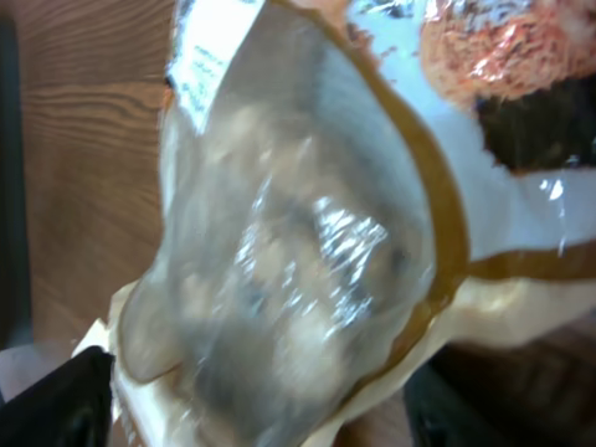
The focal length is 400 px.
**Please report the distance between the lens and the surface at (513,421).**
The z-distance from the camera to the surface at (513,421) is 6.5 cm.

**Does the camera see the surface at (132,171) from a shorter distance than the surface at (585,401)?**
no

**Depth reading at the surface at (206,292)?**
Seen from the camera, the surface at (206,292) lies at a depth of 9.4 cm.

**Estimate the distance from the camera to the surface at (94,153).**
The camera sees the surface at (94,153) at a depth of 23.5 cm.

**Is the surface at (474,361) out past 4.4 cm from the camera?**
yes

